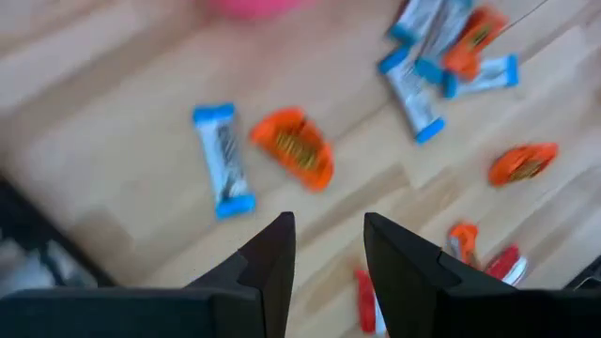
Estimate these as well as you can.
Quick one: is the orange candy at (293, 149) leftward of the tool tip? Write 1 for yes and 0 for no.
1

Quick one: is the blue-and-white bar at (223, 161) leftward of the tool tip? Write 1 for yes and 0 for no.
1

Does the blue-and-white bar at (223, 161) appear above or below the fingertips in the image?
In the image, the blue-and-white bar at (223, 161) is above the fingertips.

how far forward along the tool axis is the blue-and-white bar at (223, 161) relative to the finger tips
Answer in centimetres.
About 15.1cm along the axis.

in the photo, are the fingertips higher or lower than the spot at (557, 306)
The fingertips are higher in the photo.

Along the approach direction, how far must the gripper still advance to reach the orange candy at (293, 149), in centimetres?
About 16.2cm, forward only.

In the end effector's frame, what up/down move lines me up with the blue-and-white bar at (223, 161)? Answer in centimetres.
It's 2.5cm down.

